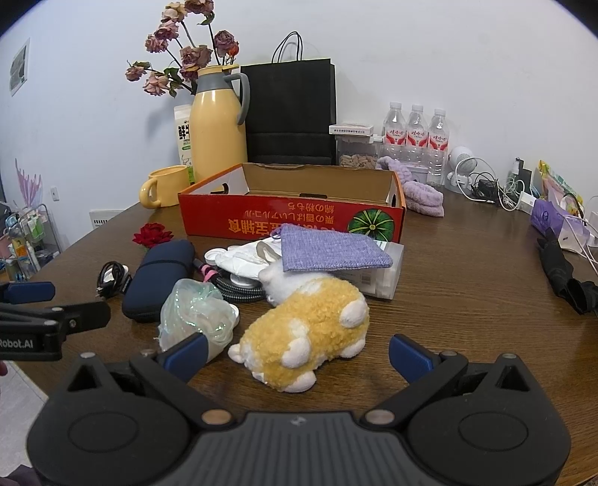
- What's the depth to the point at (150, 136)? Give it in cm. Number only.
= 87.3
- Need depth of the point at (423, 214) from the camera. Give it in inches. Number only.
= 19.9
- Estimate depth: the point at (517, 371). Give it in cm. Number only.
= 6.8
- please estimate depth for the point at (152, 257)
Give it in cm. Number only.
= 31.5
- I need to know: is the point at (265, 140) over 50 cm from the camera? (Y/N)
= Y
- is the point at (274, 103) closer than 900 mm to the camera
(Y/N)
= Y
